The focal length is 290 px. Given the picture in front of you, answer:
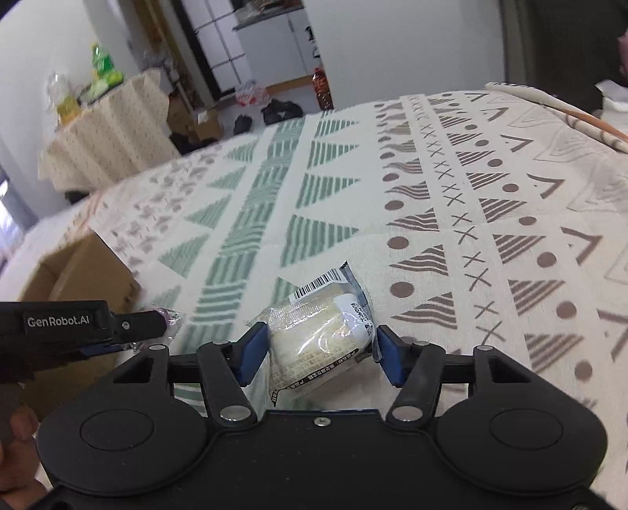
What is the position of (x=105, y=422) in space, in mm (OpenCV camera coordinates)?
(-46, 35, 42)

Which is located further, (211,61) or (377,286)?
(211,61)

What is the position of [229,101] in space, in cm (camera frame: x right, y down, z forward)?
(-93.9, -160.1, 258.0)

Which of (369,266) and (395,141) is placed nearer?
(369,266)

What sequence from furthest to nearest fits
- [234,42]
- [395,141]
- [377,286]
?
[234,42], [395,141], [377,286]

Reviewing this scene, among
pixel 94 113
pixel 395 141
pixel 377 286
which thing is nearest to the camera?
pixel 377 286

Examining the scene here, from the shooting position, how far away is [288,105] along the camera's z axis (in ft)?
5.42

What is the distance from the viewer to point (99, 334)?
0.10m

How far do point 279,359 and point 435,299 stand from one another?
120mm

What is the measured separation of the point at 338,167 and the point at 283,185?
0.228 feet

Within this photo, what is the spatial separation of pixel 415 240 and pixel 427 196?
58 mm

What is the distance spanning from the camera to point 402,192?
274 millimetres

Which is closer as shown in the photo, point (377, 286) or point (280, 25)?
point (377, 286)

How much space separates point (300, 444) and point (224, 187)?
403mm

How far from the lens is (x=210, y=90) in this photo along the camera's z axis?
9.027 feet

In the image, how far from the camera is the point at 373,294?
0.683 feet

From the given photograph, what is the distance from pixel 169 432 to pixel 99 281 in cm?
25.9

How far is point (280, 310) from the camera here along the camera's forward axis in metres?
0.14

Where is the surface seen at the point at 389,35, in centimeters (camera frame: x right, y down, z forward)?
(30.5, -99.7, 100.5)

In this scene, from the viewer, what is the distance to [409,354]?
9.3 cm

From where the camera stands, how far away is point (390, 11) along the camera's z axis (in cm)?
91.2

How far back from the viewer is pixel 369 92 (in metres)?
1.25

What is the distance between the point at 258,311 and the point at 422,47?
4.514ft
